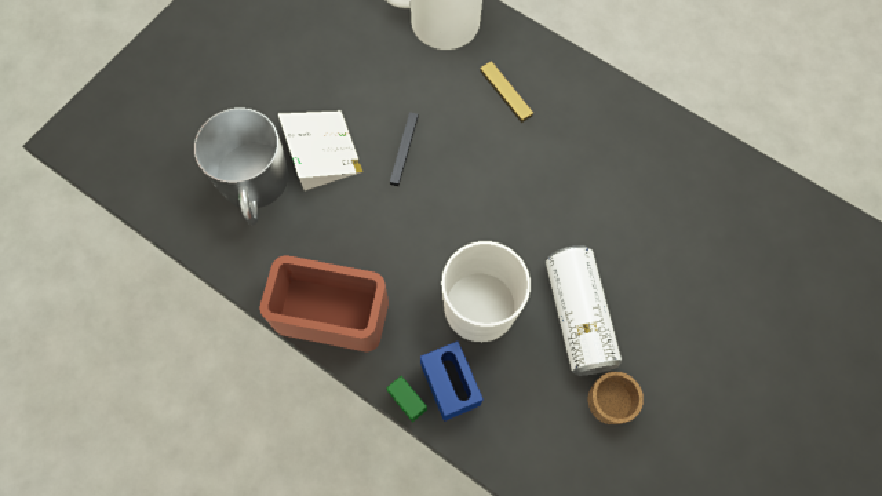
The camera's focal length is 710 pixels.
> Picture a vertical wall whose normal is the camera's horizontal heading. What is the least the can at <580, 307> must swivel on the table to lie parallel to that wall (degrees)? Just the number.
80
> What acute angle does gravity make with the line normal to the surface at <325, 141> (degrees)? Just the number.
25
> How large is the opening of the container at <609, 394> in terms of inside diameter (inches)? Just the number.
2
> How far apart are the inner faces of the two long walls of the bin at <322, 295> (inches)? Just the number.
2
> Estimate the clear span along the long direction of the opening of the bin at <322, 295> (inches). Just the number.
4
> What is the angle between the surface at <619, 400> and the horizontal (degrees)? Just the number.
0
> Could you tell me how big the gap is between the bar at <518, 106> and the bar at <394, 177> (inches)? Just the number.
4
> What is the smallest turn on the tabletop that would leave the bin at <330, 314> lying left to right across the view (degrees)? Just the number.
11
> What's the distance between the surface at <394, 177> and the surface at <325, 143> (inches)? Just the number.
4
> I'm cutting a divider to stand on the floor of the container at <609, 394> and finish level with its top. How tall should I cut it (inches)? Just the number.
1
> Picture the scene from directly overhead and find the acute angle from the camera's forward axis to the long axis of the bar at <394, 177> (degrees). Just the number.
11
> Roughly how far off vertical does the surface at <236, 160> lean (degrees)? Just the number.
90
